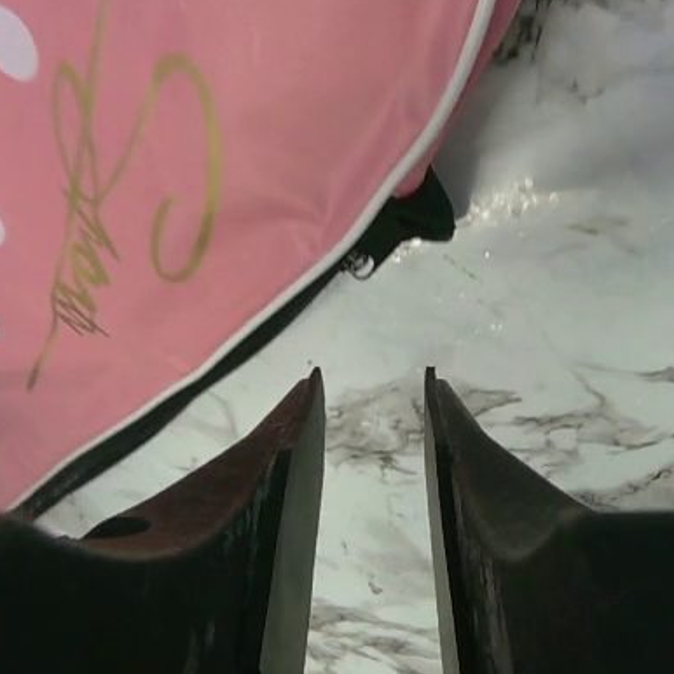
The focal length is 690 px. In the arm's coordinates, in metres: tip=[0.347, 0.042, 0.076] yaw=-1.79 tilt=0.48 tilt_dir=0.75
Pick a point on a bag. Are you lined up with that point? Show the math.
Bag: at (135, 103)
Where the gripper would land: (461, 256)
Gap right in the image: about -0.074 m
Gap up in the image: about 0.046 m
Image right, in the arm's axes = (cos(yaw), sin(yaw)) = (cos(-1.79), sin(-1.79)) = (-0.217, -0.976)
Image up, in the arm's axes = (-sin(yaw), cos(yaw)) = (0.976, -0.217)
Move = gap right * image right + gap up * image up = -0.074 * (-0.217, -0.976) + 0.046 * (0.976, -0.217) = (0.061, 0.062) m
New position = tip + move = (0.347, 0.042) + (0.061, 0.062) = (0.408, 0.104) m
Distance to move = sqrt(0.061^2 + 0.062^2) = 0.087 m
Lined up (within 0.02 m)? 0.087 >= 0.02, so no
